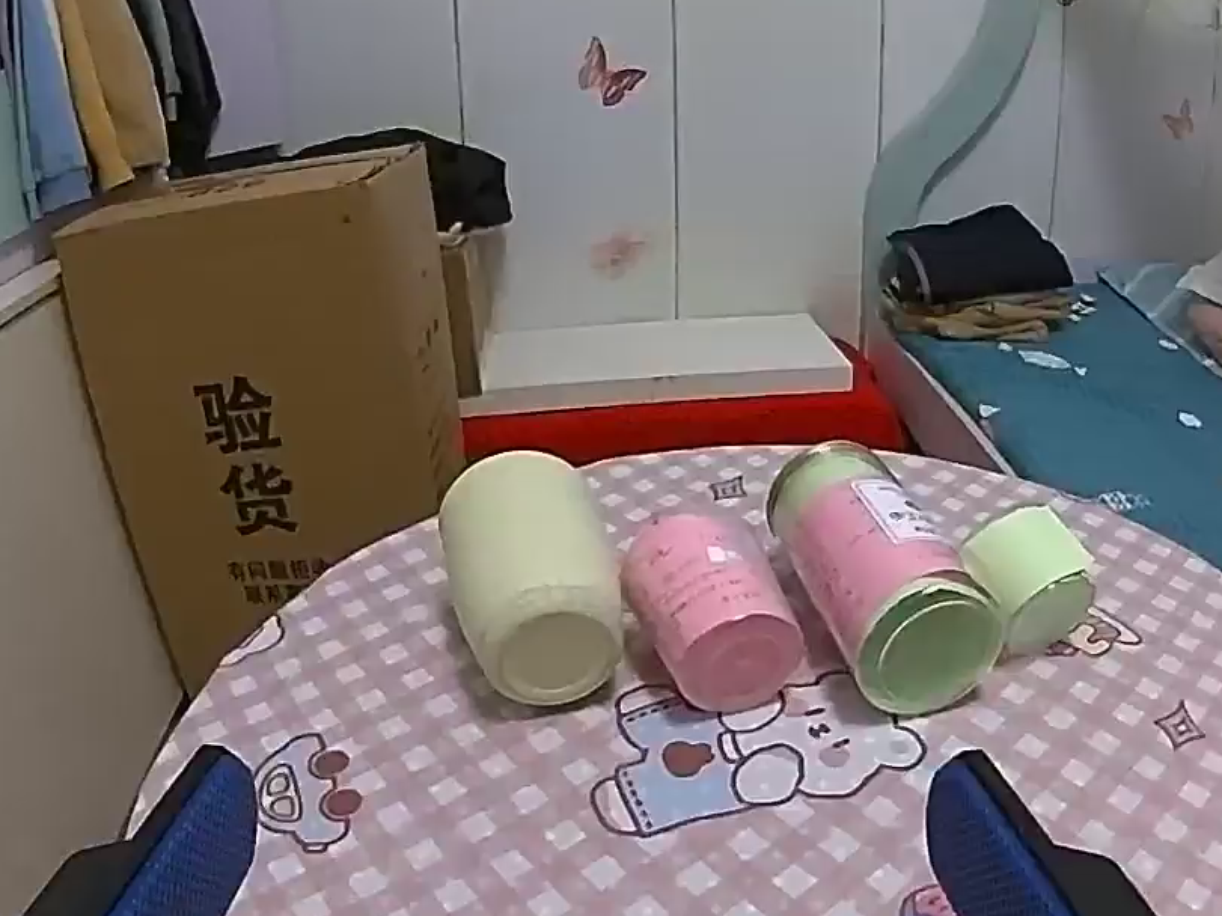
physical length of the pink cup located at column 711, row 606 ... 0.09 meters
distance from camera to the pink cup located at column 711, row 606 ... 0.37 meters
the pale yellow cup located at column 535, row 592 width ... 0.07 meters
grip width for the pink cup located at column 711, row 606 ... 0.06 meters
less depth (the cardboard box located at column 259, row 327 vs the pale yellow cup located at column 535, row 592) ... the pale yellow cup
